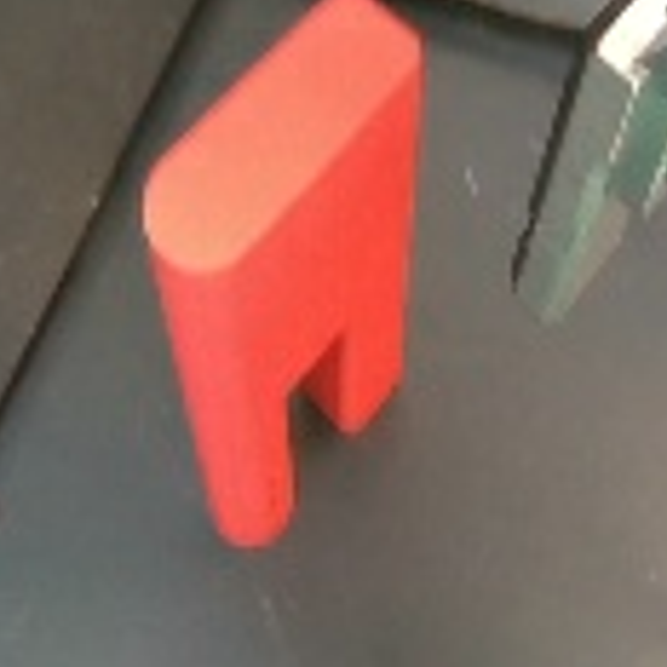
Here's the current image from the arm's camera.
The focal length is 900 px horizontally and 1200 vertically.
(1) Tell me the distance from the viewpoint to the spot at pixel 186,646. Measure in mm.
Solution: 238 millimetres.
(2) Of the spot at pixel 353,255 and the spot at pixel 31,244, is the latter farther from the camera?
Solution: Yes.
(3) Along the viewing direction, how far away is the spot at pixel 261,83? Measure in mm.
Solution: 180 millimetres.
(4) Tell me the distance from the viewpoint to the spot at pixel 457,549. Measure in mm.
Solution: 248 millimetres.
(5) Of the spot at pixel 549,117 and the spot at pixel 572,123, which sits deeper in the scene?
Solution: The spot at pixel 549,117.
